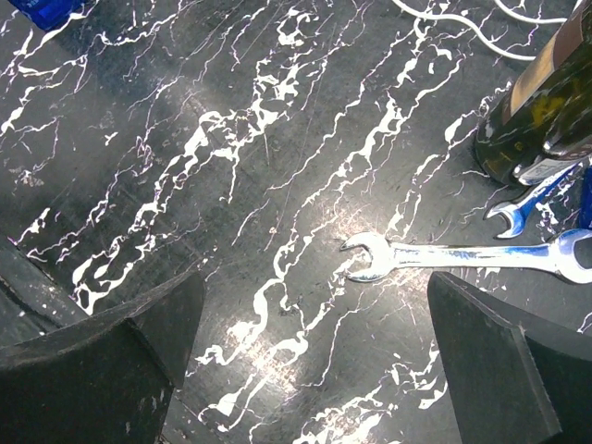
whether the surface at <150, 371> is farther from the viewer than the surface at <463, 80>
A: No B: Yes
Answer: A: No
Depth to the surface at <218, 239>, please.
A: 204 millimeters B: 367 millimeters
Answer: B: 367 millimeters
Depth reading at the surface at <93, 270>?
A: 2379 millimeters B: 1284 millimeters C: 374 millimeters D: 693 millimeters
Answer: C: 374 millimeters
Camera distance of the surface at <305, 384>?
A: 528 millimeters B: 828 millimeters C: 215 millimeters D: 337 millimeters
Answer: D: 337 millimeters
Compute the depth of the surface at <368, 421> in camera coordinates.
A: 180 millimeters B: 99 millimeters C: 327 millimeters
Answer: C: 327 millimeters
